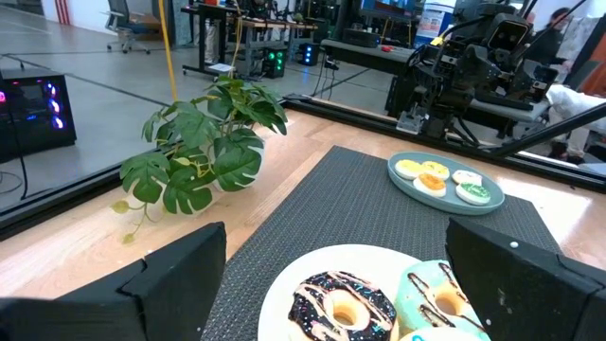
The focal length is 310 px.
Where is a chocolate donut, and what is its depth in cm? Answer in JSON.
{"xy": [342, 311], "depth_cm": 22.8}
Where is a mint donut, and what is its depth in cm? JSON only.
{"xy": [432, 303], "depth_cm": 23.9}
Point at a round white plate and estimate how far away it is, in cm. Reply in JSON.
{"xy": [375, 263], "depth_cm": 29.2}
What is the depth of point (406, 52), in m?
1.171
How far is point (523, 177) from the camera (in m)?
0.626
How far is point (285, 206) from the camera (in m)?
0.397
